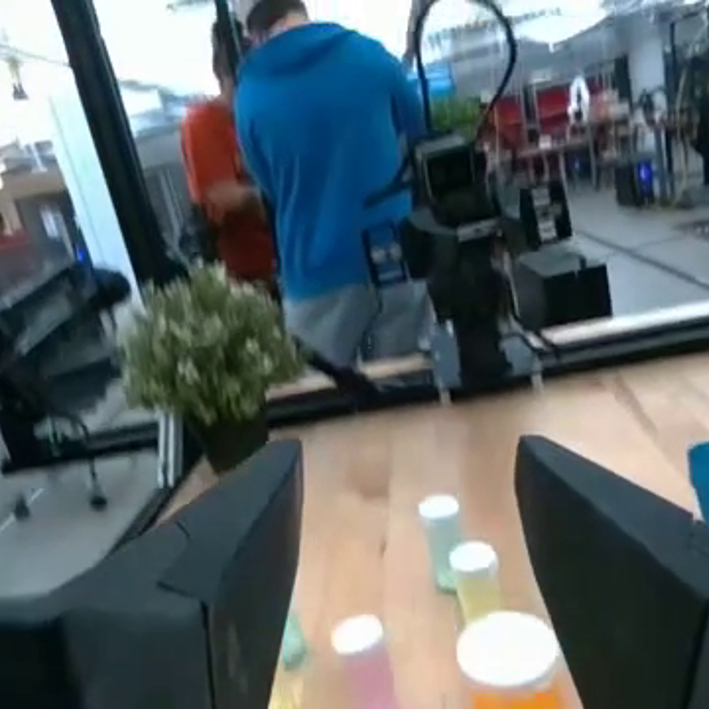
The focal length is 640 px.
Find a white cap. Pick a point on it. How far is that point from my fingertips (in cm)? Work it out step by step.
Where the fingertips would meet: at (424, 465), depth ~ 10.9 cm
White cap: at (359, 631), depth ~ 32.7 cm
Forward = object depth - fingertip depth = 32.7 - 10.9 = 21.8 cm
Right of the fingertips ~ -1.2 cm
Down from the fingertips ~ 12.2 cm
Distance = sqrt(forward**2 + right**2 + down**2) = sqrt(21.8**2 + (-1.2)**2 + 12.2**2) = 25.0 cm
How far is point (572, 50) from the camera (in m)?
4.37
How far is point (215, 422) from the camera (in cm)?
64.6
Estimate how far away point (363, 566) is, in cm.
48.5
